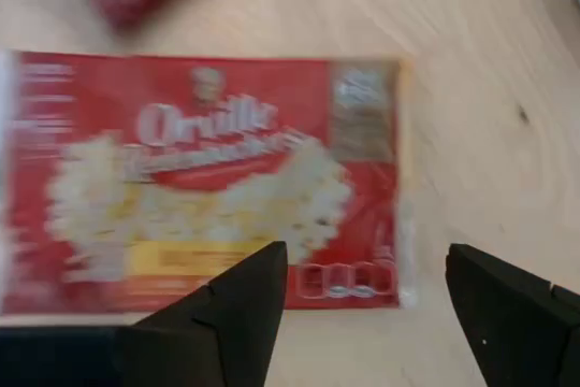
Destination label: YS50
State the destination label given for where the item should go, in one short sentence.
The destination label is YS50.
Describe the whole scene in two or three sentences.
A red Orville popcorn packet lies flat on a light wooden surface, with a picture of popcorn on its front. Two dark gripper fingers reach in from the bottom of the view. Part of a blurry dark red object shows at the top edge.
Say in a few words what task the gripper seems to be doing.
Picking up a packaged snack
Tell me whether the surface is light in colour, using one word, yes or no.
Yes
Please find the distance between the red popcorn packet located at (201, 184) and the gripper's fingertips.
From the end effector fingertips to the red popcorn packet located at (201, 184) it is 6.8 cm.
